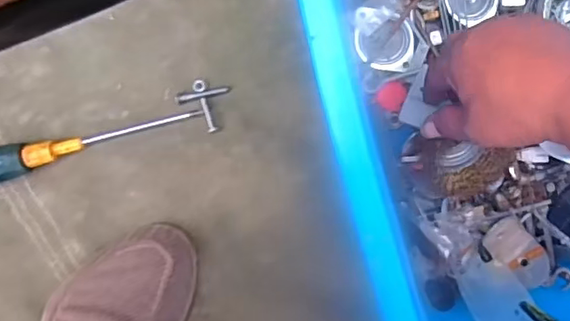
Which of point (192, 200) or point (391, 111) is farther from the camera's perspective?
point (192, 200)

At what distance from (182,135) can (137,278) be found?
11.7cm

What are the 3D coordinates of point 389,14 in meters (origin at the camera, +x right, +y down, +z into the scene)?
(0.086, -0.122, 0.429)

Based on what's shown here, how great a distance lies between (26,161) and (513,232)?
1.309ft

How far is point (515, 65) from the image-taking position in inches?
10.96

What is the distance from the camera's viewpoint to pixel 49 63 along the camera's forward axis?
19.66 inches

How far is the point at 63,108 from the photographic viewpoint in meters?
0.50

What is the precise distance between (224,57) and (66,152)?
14.5 centimetres

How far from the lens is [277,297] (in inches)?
20.18

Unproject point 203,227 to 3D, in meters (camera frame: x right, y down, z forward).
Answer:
(-0.064, 0.054, 0.505)

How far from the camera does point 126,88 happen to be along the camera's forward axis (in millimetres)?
494

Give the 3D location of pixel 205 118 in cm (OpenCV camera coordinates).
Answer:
(-6.3, -3.8, 48.4)

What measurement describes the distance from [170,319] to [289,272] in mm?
100

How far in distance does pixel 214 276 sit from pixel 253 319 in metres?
0.05

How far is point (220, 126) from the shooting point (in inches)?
19.09

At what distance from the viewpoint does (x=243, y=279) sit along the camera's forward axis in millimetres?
511

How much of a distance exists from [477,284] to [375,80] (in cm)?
18.6

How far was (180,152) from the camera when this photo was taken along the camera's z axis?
49.6 centimetres

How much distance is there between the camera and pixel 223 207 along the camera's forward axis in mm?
497
